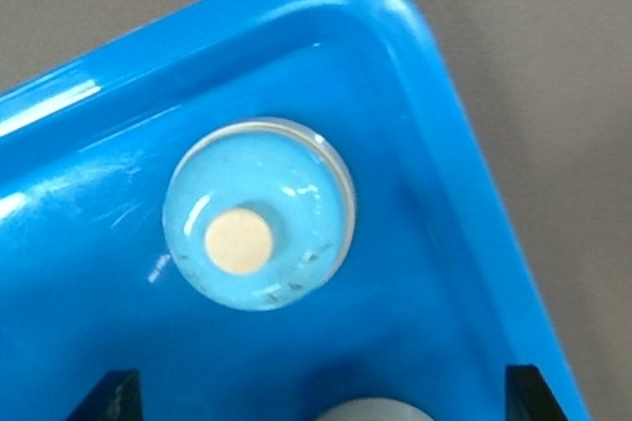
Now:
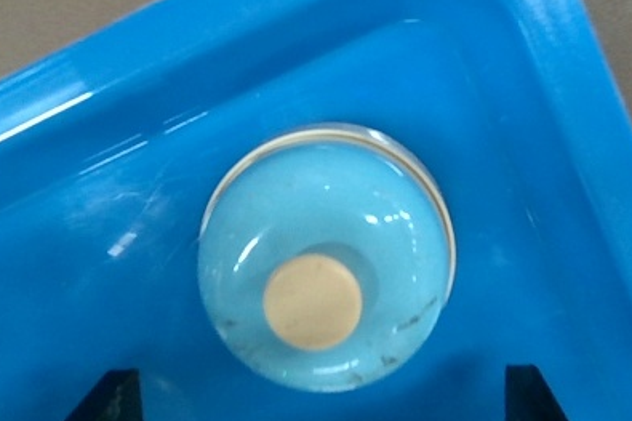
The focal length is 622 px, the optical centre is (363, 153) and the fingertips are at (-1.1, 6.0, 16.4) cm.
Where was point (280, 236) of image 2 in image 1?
[219, 196]
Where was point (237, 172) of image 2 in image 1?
[194, 151]
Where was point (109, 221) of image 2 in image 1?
[102, 187]
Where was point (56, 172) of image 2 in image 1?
[64, 149]
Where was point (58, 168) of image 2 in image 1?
[65, 146]
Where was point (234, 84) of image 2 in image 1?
[195, 86]
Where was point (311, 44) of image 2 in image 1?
[252, 58]
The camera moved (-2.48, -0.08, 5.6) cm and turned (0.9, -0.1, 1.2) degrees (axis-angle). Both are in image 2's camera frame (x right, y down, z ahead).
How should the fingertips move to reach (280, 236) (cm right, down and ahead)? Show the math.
Same point in image 1: (219, 196)
Lens distortion: small
With the camera's turn undone = (219, 196) rotated by (-0.9, 0.1, -1.2) degrees = (221, 209)
Disparity in x = 221 - 280 = -59 px
Pixels from centre = 221 - 363 = -142 px
Depth = (focal length * move right - pixels from centre * move ahead) / disparity = (622 * (-2.48) - (-142) * 5.6) / (-59) = (-1542.56 - (-795.2)) / (-59) = -747.36 / (-59) = 12.7 cm
Right of the camera = (x - centre x) * depth / focal length = (280 - 363) * 12.7 / 622 = -1.7 cm
Down from the camera = (y - centre y) * depth / focal length = (236 - 153) * 12.7 / 622 = 1.7 cm
From the fingertips = (right, down, depth) - fingertips = (-1.7, 1.7, 12.7) - (-1.1, 6.0, 16.4) = (-0.6, -4.3, -3.7) cm
Is that point where the fingertips would close? no
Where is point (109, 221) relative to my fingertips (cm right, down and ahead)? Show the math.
Same point in image 1: (102, 187)
Lens distortion: small
With the camera's turn undone = (102, 187) rotated by (-0.9, 0.1, -1.2) degrees = (104, 202)
Disparity in y = 202 - 221 = -19 px
Pixels from centre = 202 - 153 = 49 px
Depth = (focal length * move down - pixels from centre * move ahead) / disparity = (622 * (-0.08) - 49 * 5.6) / (-19) = (-49.76 - 274.4) / (-19) = -324.16 / (-19) = 17.1 cm
Right of the camera = (x - centre x) * depth / focal length = (109 - 363) * 17.1 / 622 = -7.0 cm
Down from the camera = (y - centre y) * depth / focal length = (221 - 153) * 17.1 / 622 = 1.9 cm
From the fingertips = (right, down, depth) - fingertips = (-7.0, 1.9, 17.1) - (-1.1, 6.0, 16.4) = (-5.9, -4.1, 0.7) cm
Is that point where the fingertips would close? no
